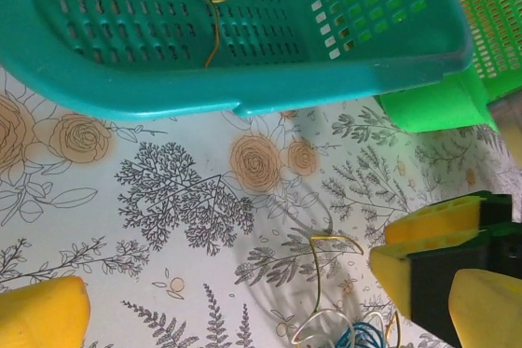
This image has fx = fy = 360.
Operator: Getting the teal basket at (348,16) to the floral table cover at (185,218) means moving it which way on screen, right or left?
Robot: left
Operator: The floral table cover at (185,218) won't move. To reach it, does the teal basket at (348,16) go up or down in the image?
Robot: down
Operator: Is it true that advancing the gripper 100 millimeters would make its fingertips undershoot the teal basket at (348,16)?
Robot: yes
